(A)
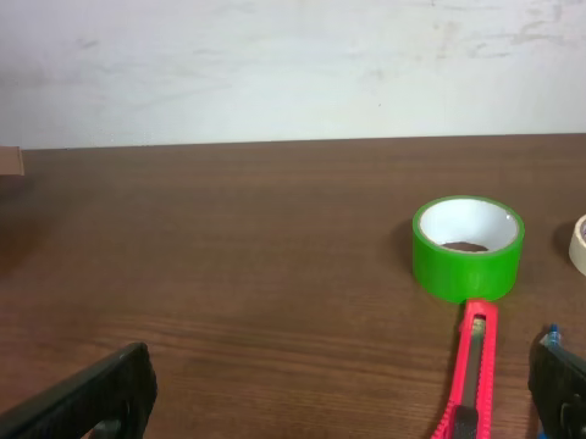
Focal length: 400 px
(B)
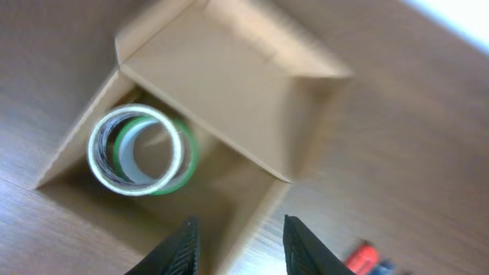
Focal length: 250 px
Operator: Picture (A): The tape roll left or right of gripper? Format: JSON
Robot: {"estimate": "right"}
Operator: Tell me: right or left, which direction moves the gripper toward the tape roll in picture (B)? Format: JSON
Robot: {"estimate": "left"}
